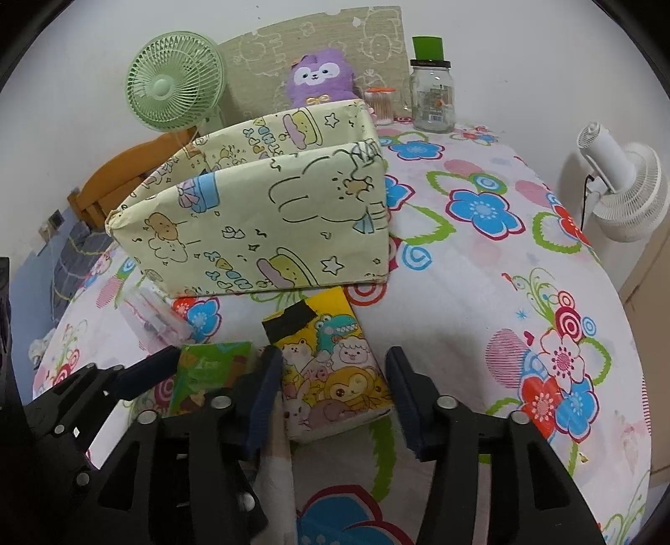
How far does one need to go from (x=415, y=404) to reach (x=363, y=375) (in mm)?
37

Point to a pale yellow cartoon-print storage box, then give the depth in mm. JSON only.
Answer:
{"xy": [268, 226], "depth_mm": 136}

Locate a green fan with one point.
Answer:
[173,86]

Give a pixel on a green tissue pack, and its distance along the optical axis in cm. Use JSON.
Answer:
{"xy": [209, 373], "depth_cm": 12.0}

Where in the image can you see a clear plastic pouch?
[153,321]

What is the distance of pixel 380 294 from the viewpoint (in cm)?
17.0

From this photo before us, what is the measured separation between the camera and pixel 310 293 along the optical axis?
7.15 inches

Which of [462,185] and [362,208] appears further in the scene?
[462,185]

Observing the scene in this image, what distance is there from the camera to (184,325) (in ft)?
0.546

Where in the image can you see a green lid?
(429, 48)

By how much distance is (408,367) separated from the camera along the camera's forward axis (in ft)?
0.325

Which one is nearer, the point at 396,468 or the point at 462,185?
the point at 396,468

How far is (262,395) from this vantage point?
0.084 meters

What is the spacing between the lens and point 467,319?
0.145 metres

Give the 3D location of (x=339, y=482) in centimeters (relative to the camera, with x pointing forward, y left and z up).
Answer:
(10.0, -0.3, -9.5)

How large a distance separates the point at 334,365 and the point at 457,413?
2.49 inches

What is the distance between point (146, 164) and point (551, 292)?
98.3 centimetres

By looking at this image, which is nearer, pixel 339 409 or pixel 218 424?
pixel 218 424

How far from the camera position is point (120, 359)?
0.172 metres

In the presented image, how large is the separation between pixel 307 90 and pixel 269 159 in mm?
405

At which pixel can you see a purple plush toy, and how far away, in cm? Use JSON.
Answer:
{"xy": [320, 75], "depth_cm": 36.3}

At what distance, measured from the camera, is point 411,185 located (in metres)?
0.256

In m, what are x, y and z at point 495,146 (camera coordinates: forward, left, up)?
(0.319, -0.270, 0.234)
